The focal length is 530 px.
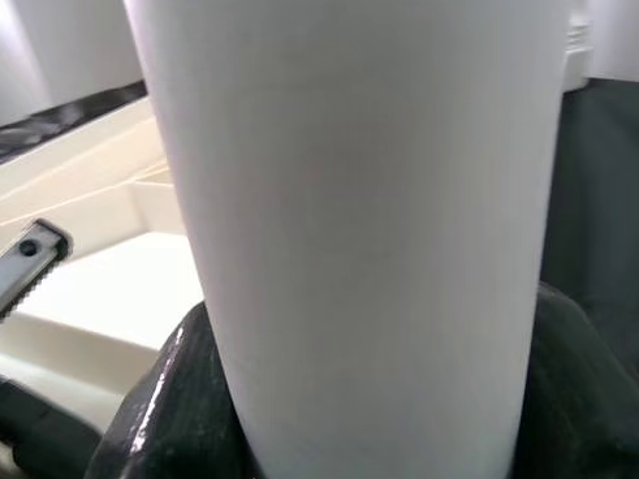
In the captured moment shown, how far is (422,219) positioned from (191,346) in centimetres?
3.3

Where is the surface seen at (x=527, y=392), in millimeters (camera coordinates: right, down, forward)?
(24, 18, 62)

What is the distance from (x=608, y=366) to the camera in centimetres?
6.0

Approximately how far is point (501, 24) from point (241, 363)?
0.045 m

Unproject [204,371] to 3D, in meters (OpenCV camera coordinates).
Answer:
(-0.014, 0.016, 0.062)

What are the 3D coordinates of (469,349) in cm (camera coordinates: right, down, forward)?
(1.6, 1.1, 5.5)

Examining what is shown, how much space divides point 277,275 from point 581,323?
0.040 metres

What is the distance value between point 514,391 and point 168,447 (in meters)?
0.039

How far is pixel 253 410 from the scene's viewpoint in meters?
0.061

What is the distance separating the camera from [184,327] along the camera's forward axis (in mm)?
70

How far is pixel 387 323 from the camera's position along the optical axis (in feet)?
0.171

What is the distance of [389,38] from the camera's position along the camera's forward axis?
0.052 m

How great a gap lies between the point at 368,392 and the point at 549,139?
0.033 m

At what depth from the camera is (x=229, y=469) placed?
0.197 ft

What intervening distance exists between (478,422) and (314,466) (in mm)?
19

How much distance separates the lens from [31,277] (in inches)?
6.30

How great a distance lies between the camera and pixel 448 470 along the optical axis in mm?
58

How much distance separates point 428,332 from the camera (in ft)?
0.174
